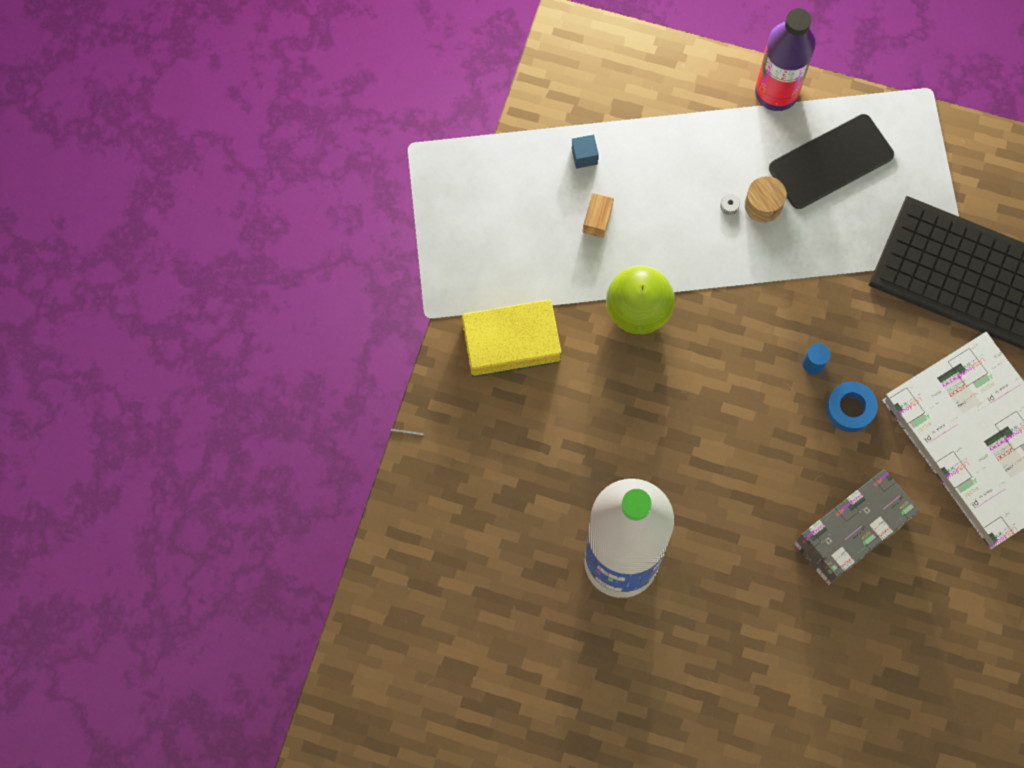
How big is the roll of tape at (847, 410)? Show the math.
Physical size ≈ 6.3 cm
Edges: (833, 424), (869, 389)
Size in pixels = sqrt((869 - 833)^2 + (424 - 389)^2) = 50 px
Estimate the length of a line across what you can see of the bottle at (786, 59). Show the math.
Physical size ≈ 5.6 cm
Edges: (764, 53), (808, 65)
Size in pixels = sqrt((808 - 764)^2 + (65 - 53)^2) = 46 px
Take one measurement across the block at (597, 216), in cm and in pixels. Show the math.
Physical size ≈ 5.4 cm
Edges: (592, 235), (603, 195)
Size in pixels = sqrt((603 - 592)^2 + (235 - 195)^2) = 41 px
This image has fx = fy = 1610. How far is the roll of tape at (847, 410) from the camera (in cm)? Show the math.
Depth = focal length * physical size / size in pixels = 1610 * 6.3 / 50 = 202.9 cm
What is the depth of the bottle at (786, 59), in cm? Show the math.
Depth = focal length * physical size / size in pixels = 1610 * 5.6 / 46 = 196.0 cm
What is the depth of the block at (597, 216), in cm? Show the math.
Depth = focal length * physical size / size in pixels = 1610 * 5.4 / 41 = 212.0 cm
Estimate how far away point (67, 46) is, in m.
3.042
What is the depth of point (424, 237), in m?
2.043
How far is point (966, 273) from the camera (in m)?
2.000
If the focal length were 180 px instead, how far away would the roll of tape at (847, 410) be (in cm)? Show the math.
Depth = focal length * physical size / size in pixels = 180 * 6.3 / 50 = 22.7 cm
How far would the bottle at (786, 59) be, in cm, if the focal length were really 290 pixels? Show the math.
Depth = focal length * physical size / size in pixels = 290 * 5.6 / 46 = 35.3 cm
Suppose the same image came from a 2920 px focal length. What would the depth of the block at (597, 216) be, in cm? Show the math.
Depth = focal length * physical size / size in pixels = 2920 * 5.4 / 41 = 384.6 cm
